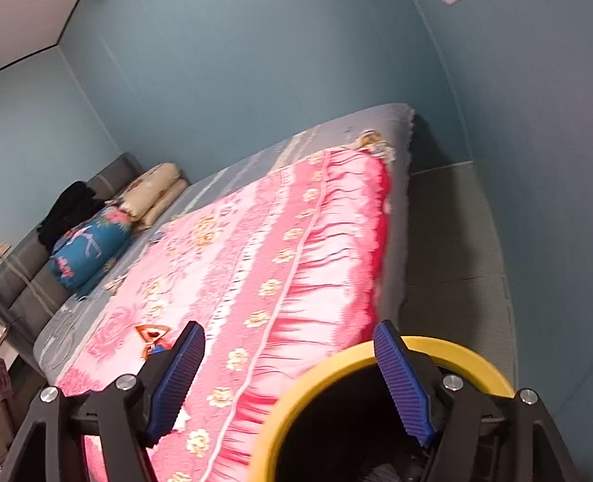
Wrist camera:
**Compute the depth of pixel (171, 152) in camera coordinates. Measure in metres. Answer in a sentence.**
From the viewpoint of this photo, pixel (171, 152) is 2.171 m away.

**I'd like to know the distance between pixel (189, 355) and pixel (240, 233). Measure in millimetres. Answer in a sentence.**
The real-world distance between pixel (189, 355) and pixel (240, 233) is approximately 776 mm.

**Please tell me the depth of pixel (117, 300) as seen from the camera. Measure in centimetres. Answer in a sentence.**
Relative to the camera, pixel (117, 300) sits at a depth of 102.8 cm.

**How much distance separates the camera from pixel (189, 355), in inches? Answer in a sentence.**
The estimated depth of pixel (189, 355) from the camera is 3.9 in.

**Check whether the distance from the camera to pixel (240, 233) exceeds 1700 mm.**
no

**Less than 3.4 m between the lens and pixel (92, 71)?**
yes

